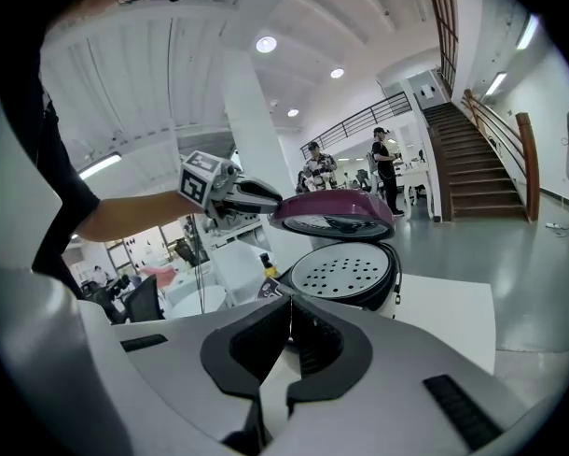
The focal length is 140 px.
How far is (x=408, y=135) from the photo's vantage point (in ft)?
11.284

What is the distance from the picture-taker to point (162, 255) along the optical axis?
462.0 centimetres

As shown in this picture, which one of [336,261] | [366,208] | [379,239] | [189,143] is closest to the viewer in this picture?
[366,208]

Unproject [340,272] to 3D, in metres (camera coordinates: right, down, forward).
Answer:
(0.147, 0.117, 0.343)

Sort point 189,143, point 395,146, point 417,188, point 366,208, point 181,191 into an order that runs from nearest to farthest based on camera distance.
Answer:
point 366,208 < point 181,191 < point 189,143 < point 417,188 < point 395,146

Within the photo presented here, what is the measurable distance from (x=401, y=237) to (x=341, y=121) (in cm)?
610.4

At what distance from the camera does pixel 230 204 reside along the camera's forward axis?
0.252m

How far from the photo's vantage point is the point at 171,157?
2.476 m

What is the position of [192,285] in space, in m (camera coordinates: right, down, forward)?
(-1.044, 0.646, 1.381)

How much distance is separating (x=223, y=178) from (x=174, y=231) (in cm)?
618.2

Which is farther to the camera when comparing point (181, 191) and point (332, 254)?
point (332, 254)

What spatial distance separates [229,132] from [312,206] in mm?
1262

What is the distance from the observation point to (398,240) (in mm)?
1512

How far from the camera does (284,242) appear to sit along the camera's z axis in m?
1.006

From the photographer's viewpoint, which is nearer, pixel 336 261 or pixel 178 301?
pixel 336 261

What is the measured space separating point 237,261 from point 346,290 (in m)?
1.578

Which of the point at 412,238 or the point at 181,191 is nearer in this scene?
the point at 181,191

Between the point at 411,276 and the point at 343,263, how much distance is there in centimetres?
28.7

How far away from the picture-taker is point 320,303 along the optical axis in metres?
0.093

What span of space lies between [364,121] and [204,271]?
707.5cm

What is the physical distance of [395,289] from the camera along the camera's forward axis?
199 millimetres

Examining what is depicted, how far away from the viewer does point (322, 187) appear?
6.424 ft

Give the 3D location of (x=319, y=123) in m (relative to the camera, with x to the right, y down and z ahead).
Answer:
(1.651, -5.073, 5.799)
